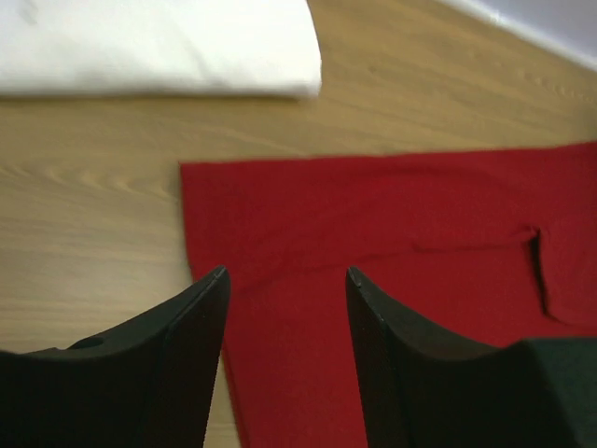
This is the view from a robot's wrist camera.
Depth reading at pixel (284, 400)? 27.7 cm
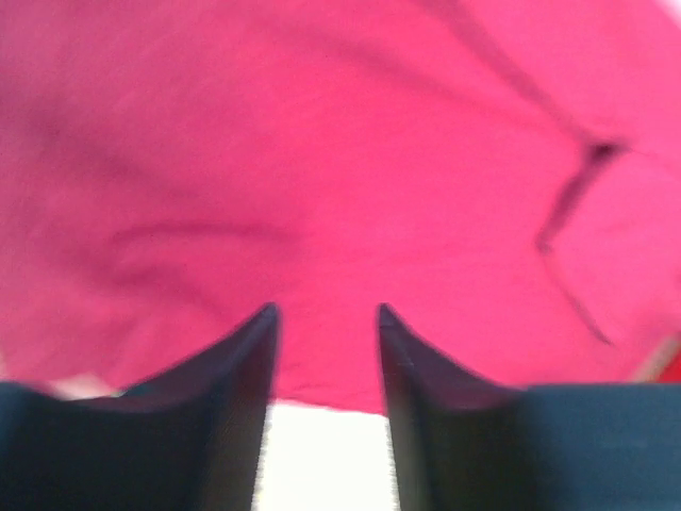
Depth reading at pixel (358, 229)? 26.4 cm
